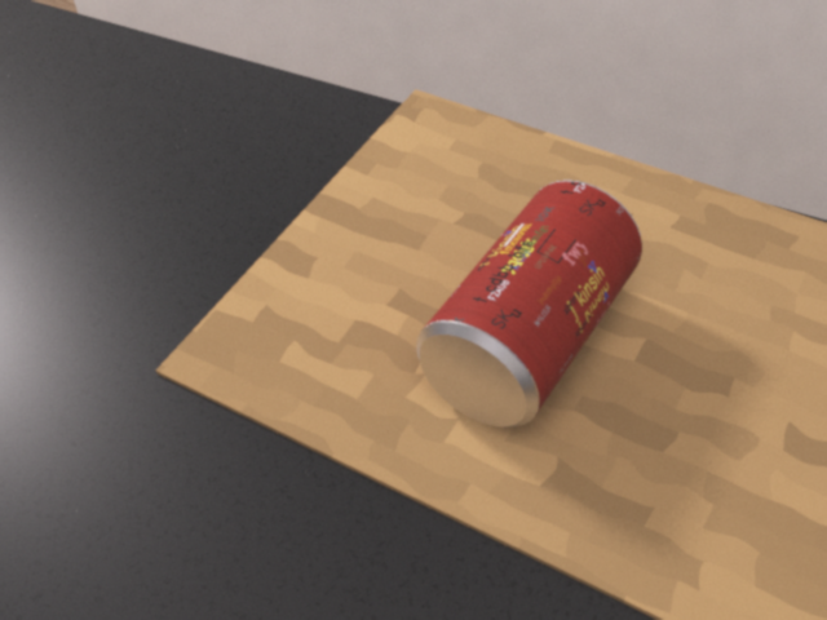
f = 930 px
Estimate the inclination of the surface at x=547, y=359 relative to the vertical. 30°
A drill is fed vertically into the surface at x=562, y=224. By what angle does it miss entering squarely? 0°
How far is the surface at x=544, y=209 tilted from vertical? 65°
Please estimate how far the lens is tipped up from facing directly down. 41°
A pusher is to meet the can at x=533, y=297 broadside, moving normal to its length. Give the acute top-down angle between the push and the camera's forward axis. 57°
